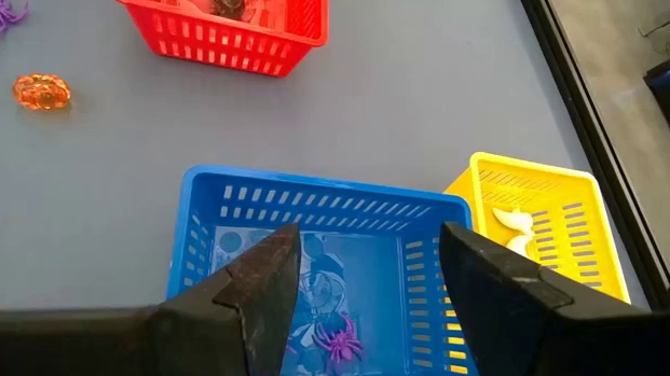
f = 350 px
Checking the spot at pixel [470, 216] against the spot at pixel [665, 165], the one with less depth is the spot at pixel [470, 216].
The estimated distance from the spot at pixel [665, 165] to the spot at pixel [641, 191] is 33.6 centimeters.
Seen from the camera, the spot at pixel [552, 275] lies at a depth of 7.0 centimeters.
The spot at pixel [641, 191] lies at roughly 177.2 centimeters from the camera.
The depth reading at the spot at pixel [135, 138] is 20.3 centimeters.
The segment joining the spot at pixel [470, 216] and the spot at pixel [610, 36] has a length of 271.9 centimeters.
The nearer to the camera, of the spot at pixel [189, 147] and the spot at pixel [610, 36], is the spot at pixel [189, 147].
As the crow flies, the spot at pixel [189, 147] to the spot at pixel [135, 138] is 3.0 centimeters.
